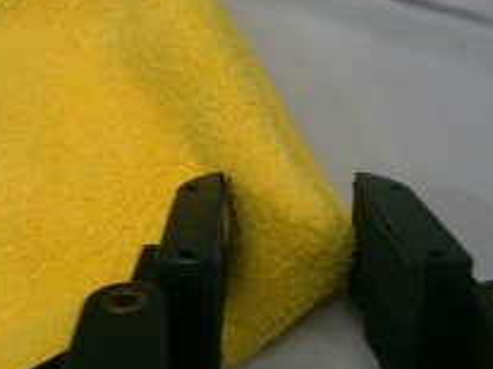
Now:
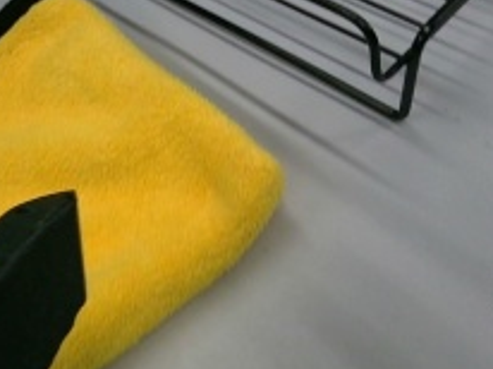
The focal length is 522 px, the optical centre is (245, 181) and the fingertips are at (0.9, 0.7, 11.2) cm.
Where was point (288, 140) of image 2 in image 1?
[415, 20]
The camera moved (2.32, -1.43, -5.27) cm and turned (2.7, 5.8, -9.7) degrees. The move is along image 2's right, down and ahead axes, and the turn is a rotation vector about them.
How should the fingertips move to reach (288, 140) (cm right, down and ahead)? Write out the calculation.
Match in image 1: (415, 20)
Lens distortion: small
With the camera's turn undone = (415, 20) rotated by (-2.7, -5.8, 9.7) degrees = (378, 76)
Parallax in x = 378 - 288 = 90 px
Pixels from centre = 378 - 245 = 133 px
Depth = (focal length * move right - pixels from centre * move ahead) / parallax = (522 * 2.32 - 133 * (-5.27)) / 90 = (1211.04 - (-700.91)) / 90 = 1911.95 / 90 = 21.2 cm
Right of the camera = (x - centre x) * depth / focal length = (288 - 245) * 21.2 / 522 = 1.7 cm
Down from the camera = (y - centre y) * depth / focal length = (140 - 181) * 21.2 / 522 = -1.7 cm
Offset = (right, down, depth) - fingertips = (1.7, -1.7, 21.2) - (0.9, 0.7, 11.2) = (0.8, -2.4, 10.0) cm
Between the fingers? no
